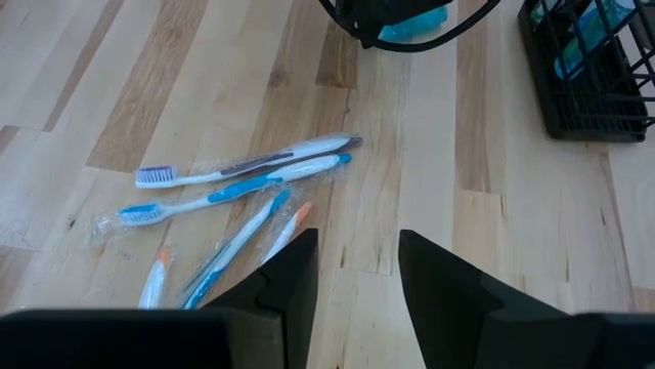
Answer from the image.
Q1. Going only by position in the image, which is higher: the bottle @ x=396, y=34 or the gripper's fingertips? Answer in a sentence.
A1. The bottle @ x=396, y=34 is higher in the image.

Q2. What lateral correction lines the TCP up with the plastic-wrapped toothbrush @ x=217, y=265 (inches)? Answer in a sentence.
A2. My estimate is 3.6 inches left.

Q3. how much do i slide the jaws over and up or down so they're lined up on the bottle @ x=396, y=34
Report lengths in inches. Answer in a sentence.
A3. Translate 2.2 inches right and 3.2 inches up.

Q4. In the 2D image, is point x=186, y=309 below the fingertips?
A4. Yes.

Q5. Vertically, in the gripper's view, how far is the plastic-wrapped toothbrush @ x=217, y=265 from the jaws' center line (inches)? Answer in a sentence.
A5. Nudge it 3.3 inches down.

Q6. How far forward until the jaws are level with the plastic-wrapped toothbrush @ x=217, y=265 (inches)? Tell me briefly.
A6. Something like 4.3 inches.

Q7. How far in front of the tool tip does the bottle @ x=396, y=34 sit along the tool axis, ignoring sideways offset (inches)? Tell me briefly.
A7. Something like 10.2 inches.

